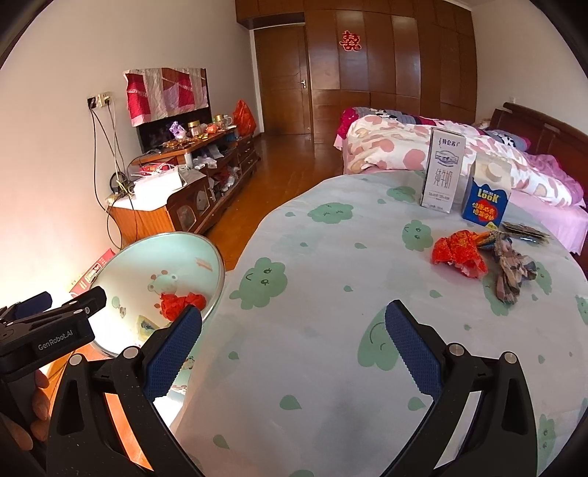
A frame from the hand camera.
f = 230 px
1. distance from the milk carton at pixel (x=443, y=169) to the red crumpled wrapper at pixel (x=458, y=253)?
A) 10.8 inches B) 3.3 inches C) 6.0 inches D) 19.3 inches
C
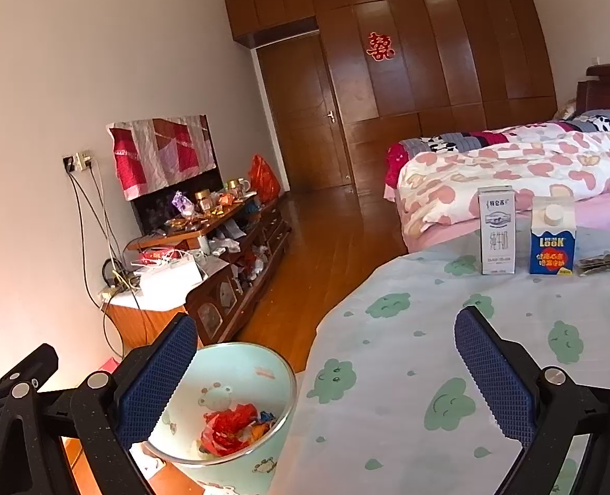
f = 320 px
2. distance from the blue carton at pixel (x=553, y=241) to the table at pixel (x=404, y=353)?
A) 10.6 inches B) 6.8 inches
A
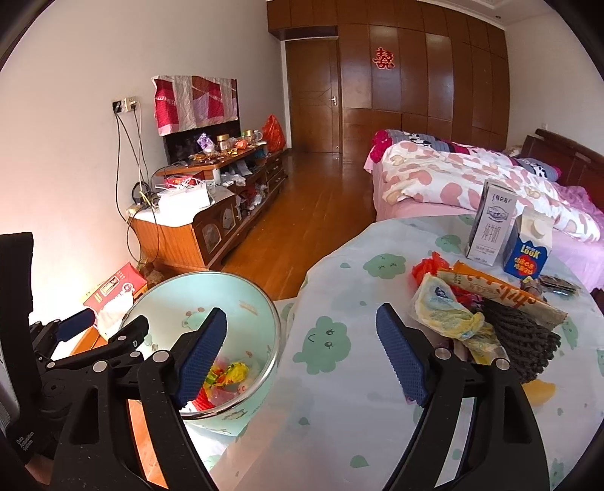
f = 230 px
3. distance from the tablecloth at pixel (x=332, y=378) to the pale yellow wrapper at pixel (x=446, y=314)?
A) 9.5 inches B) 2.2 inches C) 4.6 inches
C
